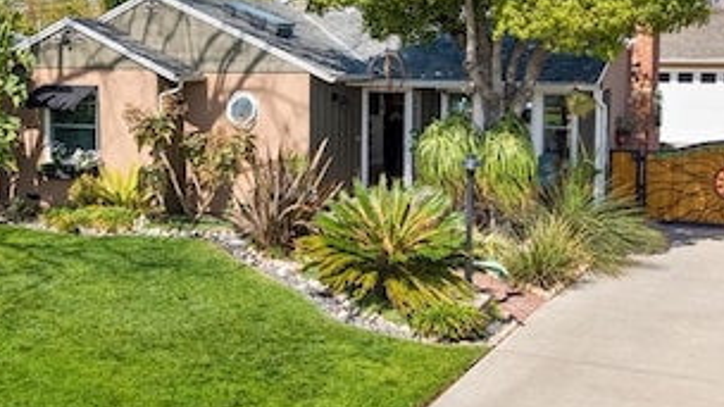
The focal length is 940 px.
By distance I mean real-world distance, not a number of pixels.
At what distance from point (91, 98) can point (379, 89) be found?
5.03 meters

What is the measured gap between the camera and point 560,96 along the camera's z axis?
653 inches

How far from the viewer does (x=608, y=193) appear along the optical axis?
56.1 feet

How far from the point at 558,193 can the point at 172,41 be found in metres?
6.84

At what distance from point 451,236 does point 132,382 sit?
4.19m

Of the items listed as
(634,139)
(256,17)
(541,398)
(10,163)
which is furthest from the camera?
(634,139)

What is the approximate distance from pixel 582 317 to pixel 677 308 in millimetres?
1243

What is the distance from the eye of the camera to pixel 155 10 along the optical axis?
15941 mm

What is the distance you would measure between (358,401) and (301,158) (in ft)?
22.1

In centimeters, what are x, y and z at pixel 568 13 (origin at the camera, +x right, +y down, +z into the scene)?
(259, -243, 1204)

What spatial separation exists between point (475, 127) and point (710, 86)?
1780 cm

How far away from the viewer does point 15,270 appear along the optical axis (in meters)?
11.1

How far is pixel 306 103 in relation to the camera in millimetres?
14768

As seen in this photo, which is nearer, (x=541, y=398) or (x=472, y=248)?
(x=541, y=398)

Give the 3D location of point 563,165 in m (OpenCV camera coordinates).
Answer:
(3.39, -0.67, 16.34)

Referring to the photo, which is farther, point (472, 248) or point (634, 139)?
point (634, 139)

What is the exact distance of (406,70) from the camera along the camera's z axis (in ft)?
54.0

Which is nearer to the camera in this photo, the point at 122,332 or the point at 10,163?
the point at 122,332

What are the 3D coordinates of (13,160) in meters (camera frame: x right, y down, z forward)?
(-5.49, -0.67, 14.26)

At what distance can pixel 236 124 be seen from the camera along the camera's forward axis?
15.1 m

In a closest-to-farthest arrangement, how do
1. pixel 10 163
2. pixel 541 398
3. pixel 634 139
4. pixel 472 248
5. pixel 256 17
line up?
pixel 541 398 → pixel 472 248 → pixel 10 163 → pixel 256 17 → pixel 634 139

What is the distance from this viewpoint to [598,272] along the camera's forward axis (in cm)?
1302

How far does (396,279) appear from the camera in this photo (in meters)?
10.5
